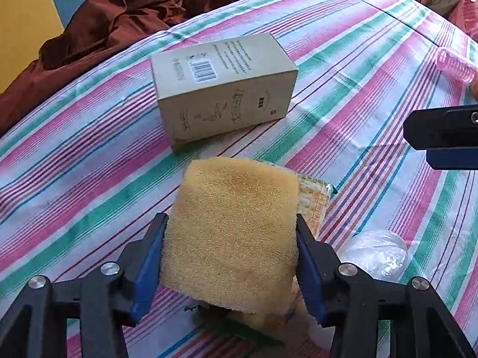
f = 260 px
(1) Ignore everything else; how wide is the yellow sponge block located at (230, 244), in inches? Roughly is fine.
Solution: about 2 in
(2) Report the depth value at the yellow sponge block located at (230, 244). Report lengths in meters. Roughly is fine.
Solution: about 0.09 m
